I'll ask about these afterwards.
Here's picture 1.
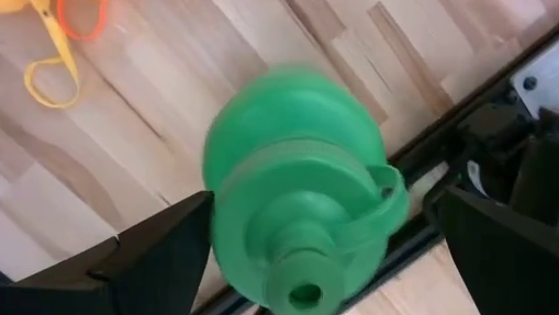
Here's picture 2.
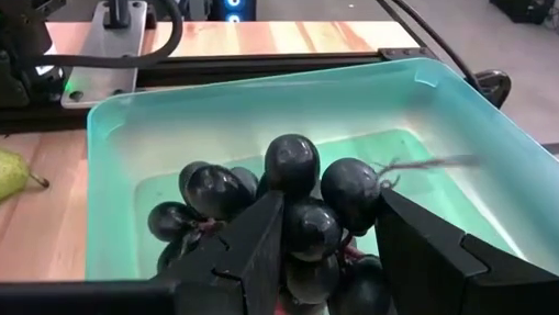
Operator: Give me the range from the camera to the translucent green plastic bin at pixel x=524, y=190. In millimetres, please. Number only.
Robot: 220
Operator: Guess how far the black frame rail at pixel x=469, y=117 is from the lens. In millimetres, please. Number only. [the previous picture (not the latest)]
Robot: 220
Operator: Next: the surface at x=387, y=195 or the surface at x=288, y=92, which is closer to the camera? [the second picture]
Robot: surface at x=387, y=195
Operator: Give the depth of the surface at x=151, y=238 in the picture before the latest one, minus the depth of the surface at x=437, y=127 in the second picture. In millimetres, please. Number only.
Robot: -215
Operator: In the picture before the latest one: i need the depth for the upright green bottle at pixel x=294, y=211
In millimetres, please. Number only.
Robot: 97
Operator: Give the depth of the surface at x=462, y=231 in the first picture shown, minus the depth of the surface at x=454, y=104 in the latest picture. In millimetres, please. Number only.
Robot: -179
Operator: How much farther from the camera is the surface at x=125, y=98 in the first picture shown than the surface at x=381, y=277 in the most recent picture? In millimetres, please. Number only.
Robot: 165
